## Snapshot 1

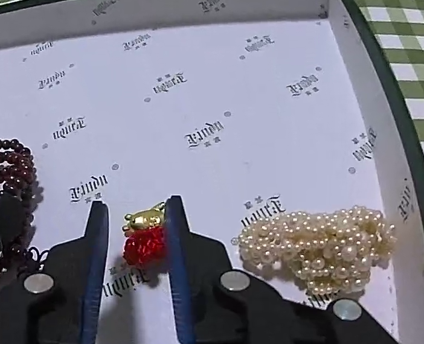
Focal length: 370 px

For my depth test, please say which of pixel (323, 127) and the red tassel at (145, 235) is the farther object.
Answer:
pixel (323, 127)
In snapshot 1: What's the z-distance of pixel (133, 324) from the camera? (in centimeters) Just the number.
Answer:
12.6
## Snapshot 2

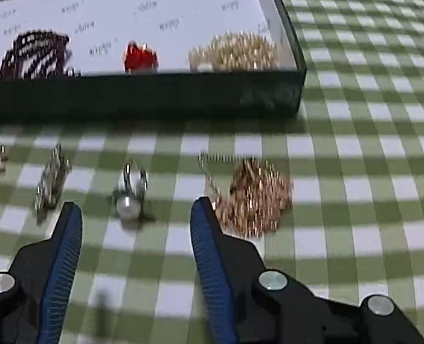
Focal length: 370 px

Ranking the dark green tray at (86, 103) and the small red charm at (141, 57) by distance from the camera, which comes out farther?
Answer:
small red charm
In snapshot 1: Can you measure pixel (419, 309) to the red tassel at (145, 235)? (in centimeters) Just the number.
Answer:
10.1
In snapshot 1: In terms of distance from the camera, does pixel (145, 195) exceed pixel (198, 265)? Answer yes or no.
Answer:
yes
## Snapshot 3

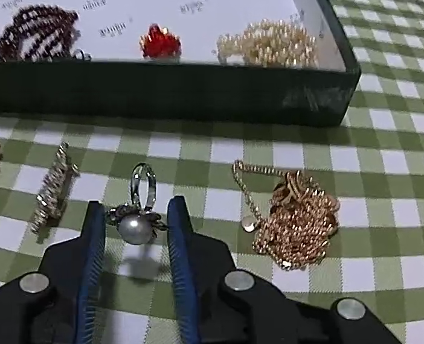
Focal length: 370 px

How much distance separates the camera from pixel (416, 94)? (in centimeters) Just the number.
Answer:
20.3
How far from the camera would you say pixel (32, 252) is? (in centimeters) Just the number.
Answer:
13.4
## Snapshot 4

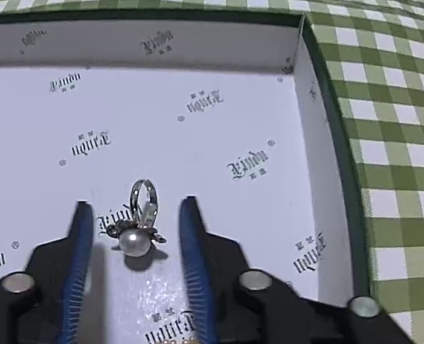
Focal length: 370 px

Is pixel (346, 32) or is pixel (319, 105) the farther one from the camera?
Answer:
pixel (346, 32)
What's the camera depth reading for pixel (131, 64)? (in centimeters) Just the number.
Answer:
19.5
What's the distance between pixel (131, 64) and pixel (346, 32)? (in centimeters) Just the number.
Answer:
13.9
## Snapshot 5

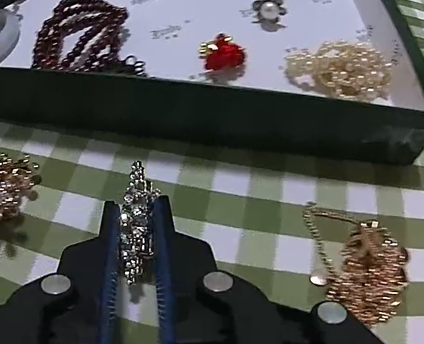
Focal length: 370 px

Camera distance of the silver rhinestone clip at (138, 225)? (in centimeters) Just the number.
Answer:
12.2
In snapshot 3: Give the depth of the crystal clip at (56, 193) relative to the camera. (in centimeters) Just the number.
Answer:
14.0
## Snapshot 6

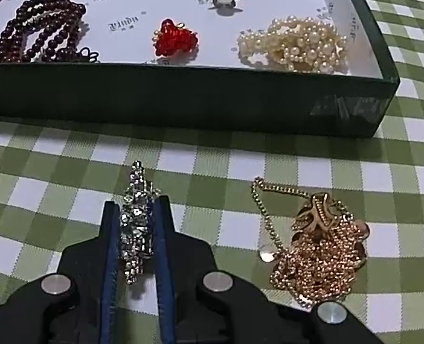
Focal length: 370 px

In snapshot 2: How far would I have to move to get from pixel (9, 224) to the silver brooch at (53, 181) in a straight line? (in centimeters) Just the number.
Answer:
3.2
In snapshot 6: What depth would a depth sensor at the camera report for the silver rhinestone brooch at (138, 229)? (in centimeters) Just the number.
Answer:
12.2
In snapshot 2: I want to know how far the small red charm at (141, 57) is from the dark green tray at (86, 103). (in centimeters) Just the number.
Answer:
5.4
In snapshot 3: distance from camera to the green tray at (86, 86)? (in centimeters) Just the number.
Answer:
16.0
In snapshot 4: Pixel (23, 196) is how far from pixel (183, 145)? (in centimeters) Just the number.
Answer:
7.5
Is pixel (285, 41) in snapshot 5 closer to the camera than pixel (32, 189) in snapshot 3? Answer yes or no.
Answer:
no
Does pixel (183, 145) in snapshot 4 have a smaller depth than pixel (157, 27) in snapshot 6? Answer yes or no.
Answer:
yes
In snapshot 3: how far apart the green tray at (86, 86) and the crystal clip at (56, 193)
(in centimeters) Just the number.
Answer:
5.3
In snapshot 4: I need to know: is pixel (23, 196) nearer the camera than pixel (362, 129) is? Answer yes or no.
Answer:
yes
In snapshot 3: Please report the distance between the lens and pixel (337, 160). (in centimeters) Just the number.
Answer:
17.1
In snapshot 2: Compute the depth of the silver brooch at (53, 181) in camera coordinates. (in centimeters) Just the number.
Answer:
17.8
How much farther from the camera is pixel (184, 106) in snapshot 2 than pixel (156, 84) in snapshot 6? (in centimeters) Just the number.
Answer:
6.2
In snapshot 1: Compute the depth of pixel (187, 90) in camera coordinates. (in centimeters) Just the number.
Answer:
19.1
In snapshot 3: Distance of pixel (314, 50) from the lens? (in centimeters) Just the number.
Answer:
19.9
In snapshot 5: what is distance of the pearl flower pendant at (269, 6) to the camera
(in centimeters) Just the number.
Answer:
20.2
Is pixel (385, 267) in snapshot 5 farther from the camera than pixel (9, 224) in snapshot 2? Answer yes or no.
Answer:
no
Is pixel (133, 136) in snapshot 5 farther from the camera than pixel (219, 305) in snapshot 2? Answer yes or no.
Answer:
yes
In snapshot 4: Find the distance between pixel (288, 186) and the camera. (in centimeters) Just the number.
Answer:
15.7
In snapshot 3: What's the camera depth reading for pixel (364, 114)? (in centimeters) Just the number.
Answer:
18.9
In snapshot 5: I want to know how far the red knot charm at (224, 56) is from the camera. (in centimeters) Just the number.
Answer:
17.7
